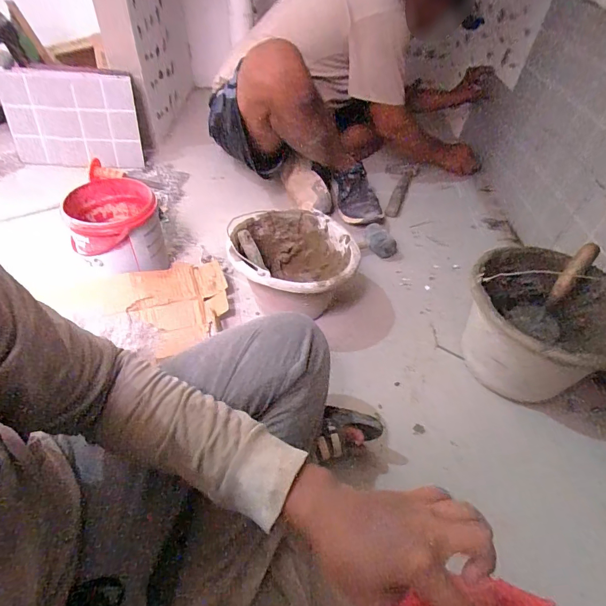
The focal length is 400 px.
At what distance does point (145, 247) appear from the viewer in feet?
2.689

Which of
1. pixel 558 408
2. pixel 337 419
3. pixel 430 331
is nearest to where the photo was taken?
pixel 337 419

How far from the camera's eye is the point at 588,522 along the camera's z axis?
60.6 centimetres

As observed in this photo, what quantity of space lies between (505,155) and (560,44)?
1.036ft

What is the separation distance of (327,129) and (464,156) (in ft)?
1.987

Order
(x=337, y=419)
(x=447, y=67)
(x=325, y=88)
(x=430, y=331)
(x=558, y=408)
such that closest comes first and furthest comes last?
(x=337, y=419), (x=558, y=408), (x=430, y=331), (x=325, y=88), (x=447, y=67)

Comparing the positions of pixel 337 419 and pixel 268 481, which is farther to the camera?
pixel 337 419

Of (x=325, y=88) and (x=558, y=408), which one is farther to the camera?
(x=325, y=88)

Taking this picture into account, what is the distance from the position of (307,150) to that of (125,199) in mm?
471

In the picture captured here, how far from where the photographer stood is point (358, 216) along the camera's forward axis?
108.8 cm

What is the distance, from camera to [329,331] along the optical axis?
0.838 m

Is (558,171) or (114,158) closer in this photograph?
(558,171)

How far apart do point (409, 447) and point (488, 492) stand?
136 mm

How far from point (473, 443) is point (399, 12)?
3.487 feet

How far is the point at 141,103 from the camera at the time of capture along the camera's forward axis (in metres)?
1.238

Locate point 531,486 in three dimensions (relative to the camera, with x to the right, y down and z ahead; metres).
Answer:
(0.375, 0.301, 0.651)

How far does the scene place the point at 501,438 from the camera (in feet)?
2.322

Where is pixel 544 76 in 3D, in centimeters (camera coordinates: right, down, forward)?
(70.1, -65.9, 115.0)

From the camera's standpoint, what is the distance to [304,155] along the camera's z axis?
3.493 ft

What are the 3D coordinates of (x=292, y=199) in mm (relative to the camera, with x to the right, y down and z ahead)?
(-31, -306, 1171)

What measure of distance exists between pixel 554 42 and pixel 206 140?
3.404ft

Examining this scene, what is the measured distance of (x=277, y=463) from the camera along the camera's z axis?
0.342m

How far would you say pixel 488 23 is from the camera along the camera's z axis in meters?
1.357
